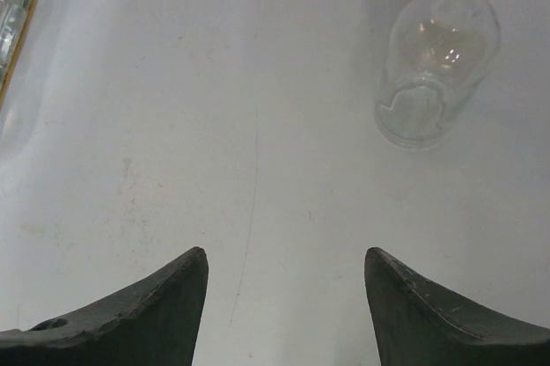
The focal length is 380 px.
How much more forward travel do the fingers need to be level with the bottle at x=444, y=43, in cm? Roughly is fine. Just the number. Answer: 22
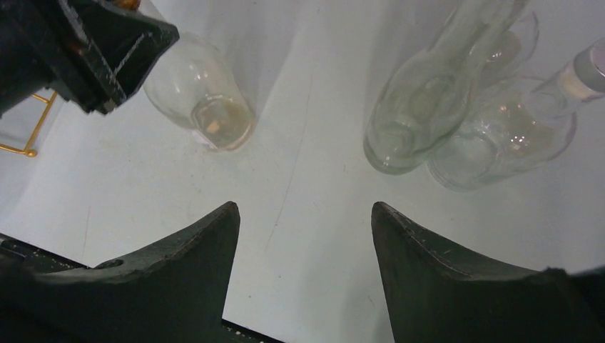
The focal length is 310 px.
How much more forward travel do the fingers need to be level with the bottle at x=515, y=132, in cm? Roughly is fine. Just the number. Answer: 12
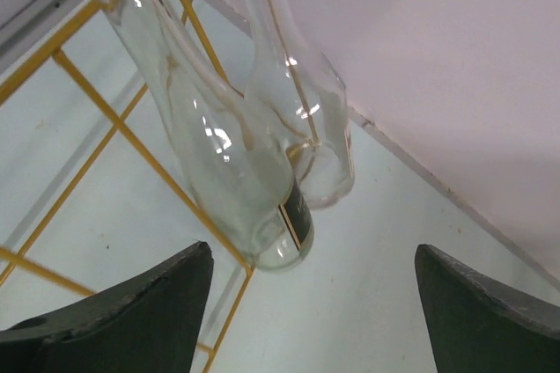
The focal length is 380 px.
How much more forward travel do the fingers need to be level with the bottle at x=293, y=84, in cm? Roughly is fine. Just the number. Answer: 18
